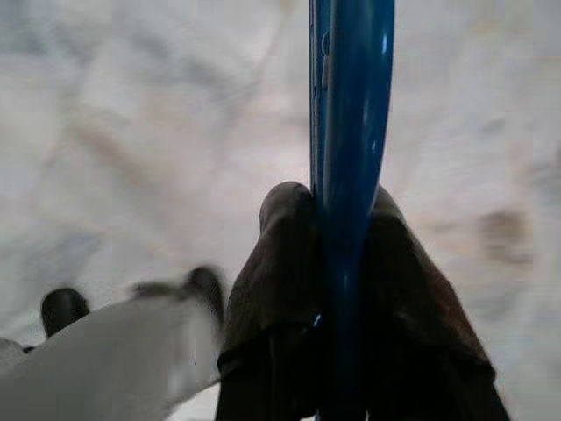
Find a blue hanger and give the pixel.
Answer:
(348, 115)

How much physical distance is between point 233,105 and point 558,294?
31.87 inches

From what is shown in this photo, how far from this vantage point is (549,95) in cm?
81.6

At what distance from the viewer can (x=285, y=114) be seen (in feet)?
1.958

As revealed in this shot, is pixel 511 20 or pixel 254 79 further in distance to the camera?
pixel 511 20

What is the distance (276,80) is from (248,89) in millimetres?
50

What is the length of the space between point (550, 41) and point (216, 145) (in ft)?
2.695

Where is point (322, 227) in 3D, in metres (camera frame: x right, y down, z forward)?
(0.008, 0.004, 0.066)

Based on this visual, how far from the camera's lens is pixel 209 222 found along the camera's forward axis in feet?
1.911

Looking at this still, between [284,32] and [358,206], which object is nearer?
[358,206]

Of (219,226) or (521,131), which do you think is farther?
(521,131)

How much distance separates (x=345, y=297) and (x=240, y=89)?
0.578m

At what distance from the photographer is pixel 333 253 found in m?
0.063

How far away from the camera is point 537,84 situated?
0.816 metres

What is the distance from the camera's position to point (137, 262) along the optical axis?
572mm

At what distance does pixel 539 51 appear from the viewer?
822 mm

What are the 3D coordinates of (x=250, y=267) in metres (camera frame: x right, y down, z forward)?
(-0.006, 0.011, 0.066)

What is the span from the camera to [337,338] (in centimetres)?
6.2
